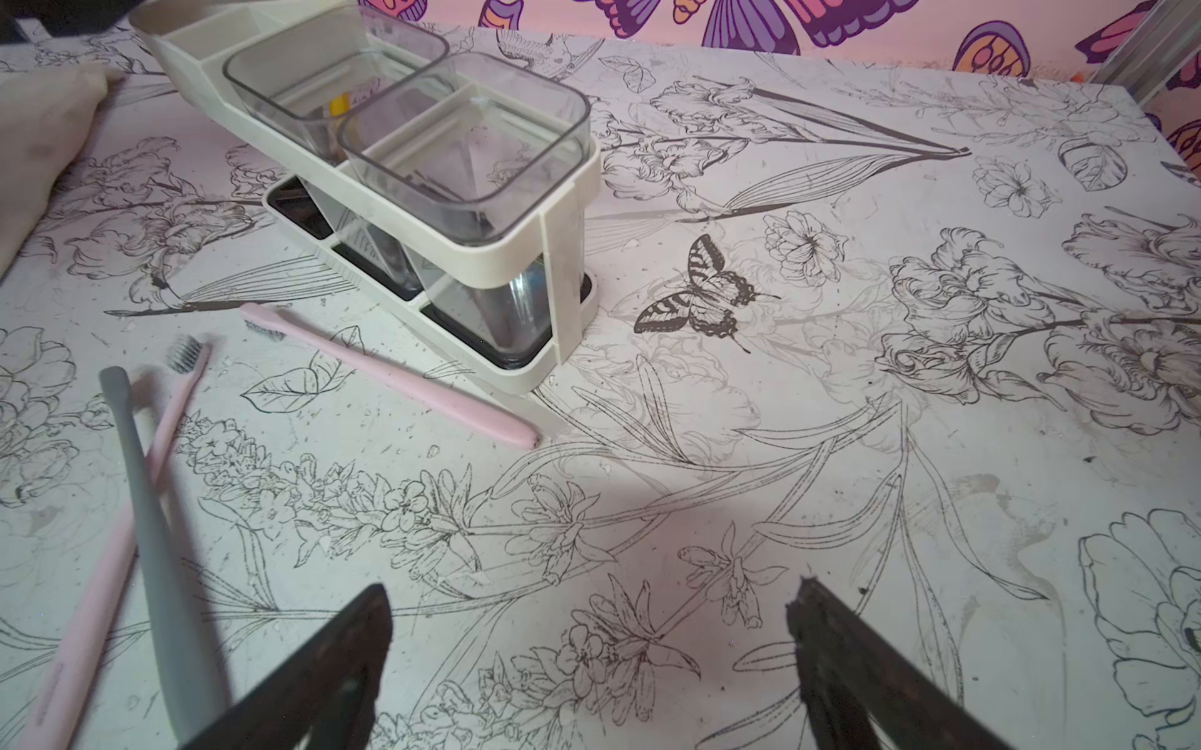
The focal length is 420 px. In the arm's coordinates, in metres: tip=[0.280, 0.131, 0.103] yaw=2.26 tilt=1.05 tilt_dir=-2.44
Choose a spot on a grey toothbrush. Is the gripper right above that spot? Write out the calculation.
Grey toothbrush: pixel (189, 678)
Going straight down, the gripper lands at: (597, 636)
Offset right in the image ≈ -0.160 m
Offset up in the image ≈ -0.015 m
Image right, in the arm's axes = (cos(yaw), sin(yaw)) = (cos(2.26), sin(2.26)) = (-0.636, 0.772)
Image up, in the arm's axes = (-sin(yaw), cos(yaw)) = (-0.772, -0.636)
Move = offset right * image right + offset up * image up = -0.160 * (-0.636, 0.772) + (-0.015) * (-0.772, -0.636) = (0.113, -0.114) m
Goal = tip + move = (0.280, 0.131) + (0.113, -0.114) = (0.393, 0.017) m
Distance to move = sqrt(0.113^2 + (-0.114)^2) = 0.161 m
Lined up (within 0.02 m)? 0.161 >= 0.02, so no
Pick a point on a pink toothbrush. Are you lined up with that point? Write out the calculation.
Pink toothbrush: pixel (477, 415)
Going straight down, the gripper lands at: (597, 636)
Offset right in the image ≈ -0.060 m
Offset up in the image ≈ 0.089 m
Image right, in the arm's axes = (cos(yaw), sin(yaw)) = (cos(2.26), sin(2.26)) = (-0.636, 0.772)
Image up, in the arm's axes = (-sin(yaw), cos(yaw)) = (-0.772, -0.636)
Move = offset right * image right + offset up * image up = -0.060 * (-0.636, 0.772) + 0.089 * (-0.772, -0.636) = (-0.031, -0.103) m
Goal = tip + move = (0.280, 0.131) + (-0.031, -0.103) = (0.249, 0.028) m
Distance to move = sqrt((-0.031)^2 + (-0.103)^2) = 0.108 m
Lined up (within 0.02 m)? 0.108 >= 0.02, so no
